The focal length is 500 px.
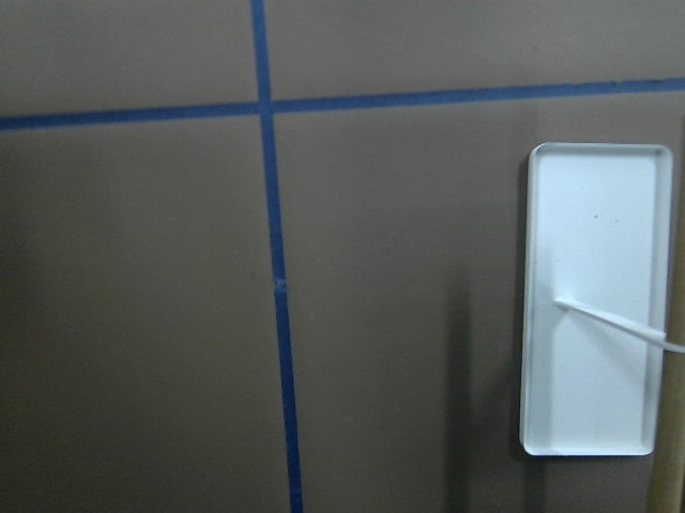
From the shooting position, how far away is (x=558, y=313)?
387 millimetres

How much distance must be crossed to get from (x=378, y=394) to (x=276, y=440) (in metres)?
0.087

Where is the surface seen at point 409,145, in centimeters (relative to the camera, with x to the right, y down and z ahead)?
(5.0, -8.6, 37.6)

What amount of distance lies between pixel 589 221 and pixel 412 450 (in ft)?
0.737

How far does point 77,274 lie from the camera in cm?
37.8

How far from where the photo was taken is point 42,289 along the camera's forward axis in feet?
1.240

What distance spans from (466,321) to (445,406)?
0.228ft

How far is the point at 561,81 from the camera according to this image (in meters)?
0.376

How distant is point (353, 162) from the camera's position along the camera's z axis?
1.235ft

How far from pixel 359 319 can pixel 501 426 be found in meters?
0.142

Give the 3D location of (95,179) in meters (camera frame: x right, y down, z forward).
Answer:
(-0.185, -0.060, 0.373)

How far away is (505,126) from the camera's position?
1.237ft

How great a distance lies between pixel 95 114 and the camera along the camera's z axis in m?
0.370

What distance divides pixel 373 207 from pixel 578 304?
175 millimetres

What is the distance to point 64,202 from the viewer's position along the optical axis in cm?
37.4

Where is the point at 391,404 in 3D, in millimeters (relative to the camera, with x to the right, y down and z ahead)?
(38, 114, 390)

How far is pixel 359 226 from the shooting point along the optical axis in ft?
1.246

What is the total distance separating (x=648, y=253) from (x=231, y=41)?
356mm
